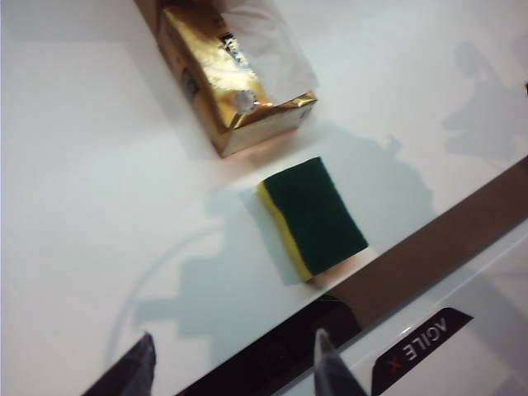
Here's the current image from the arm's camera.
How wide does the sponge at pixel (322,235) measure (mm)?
69 mm
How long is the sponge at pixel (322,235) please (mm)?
100 mm
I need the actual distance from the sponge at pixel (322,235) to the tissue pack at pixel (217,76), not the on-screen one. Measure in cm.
17.3 cm
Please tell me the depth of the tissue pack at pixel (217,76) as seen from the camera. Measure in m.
0.332 m
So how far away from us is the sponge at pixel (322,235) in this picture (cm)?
35.2 cm
